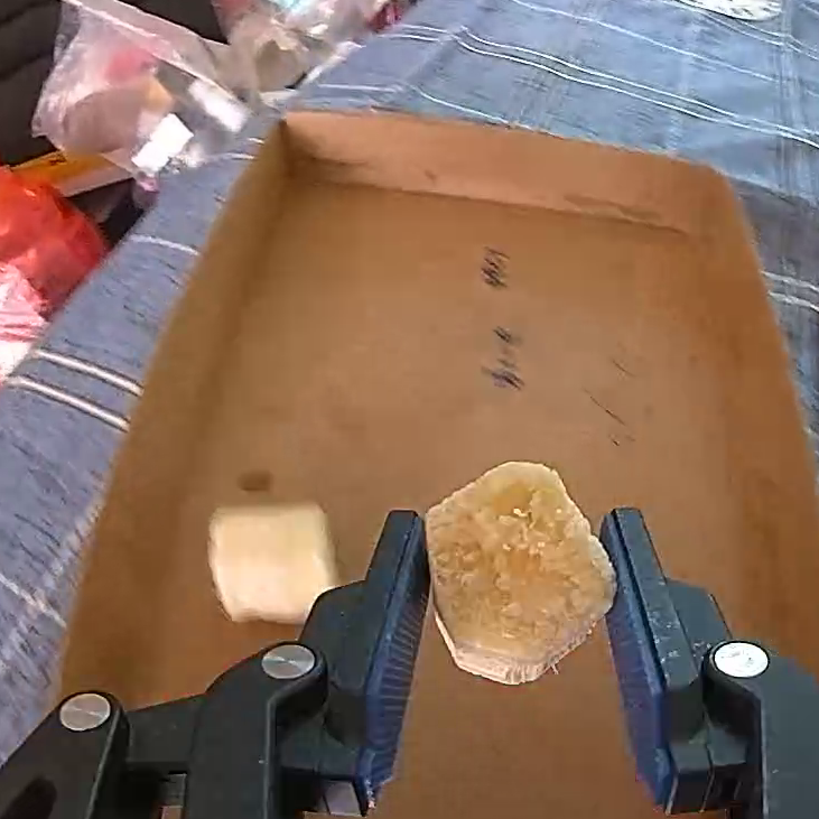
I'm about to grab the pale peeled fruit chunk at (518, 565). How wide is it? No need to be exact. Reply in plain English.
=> Something like 1 in.
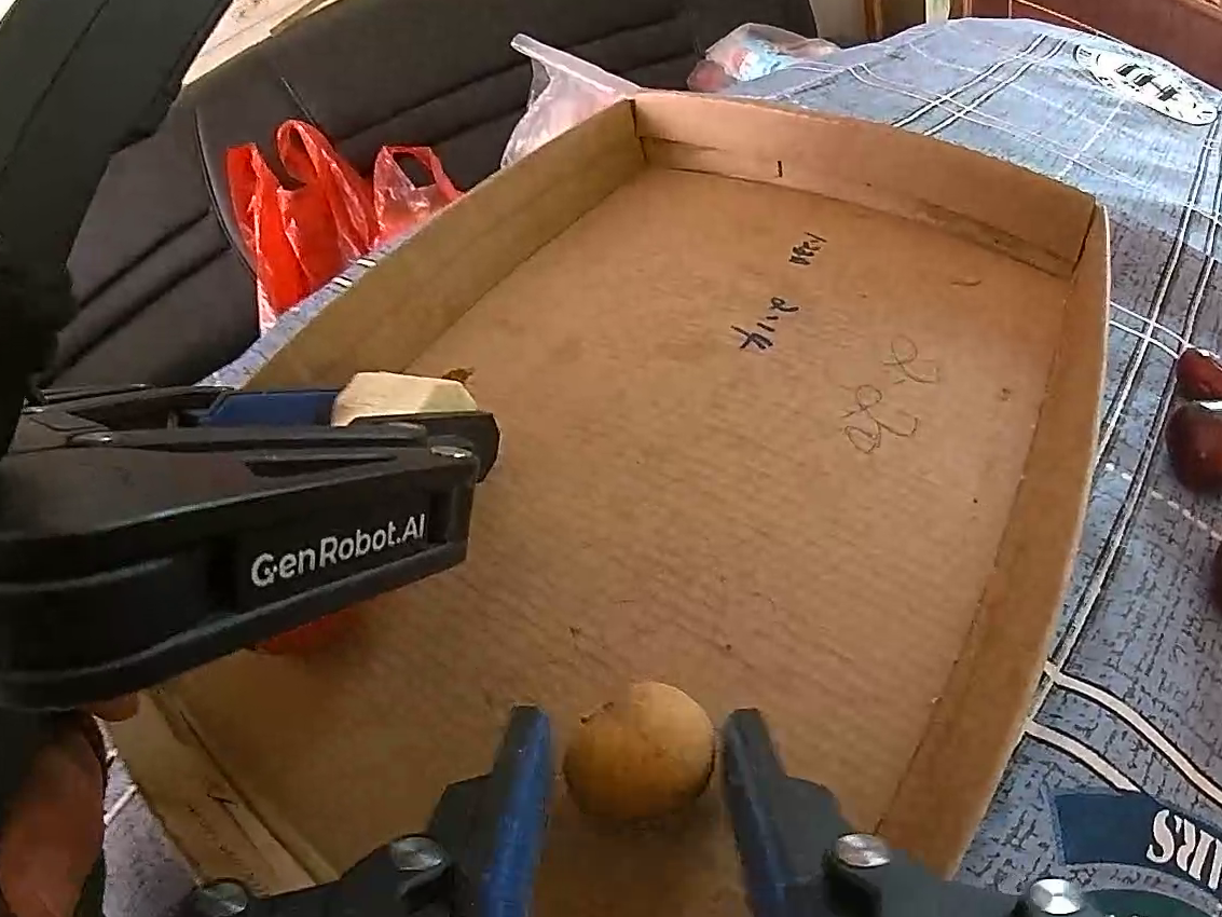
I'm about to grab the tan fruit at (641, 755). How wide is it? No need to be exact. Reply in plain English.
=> Something like 1 in.
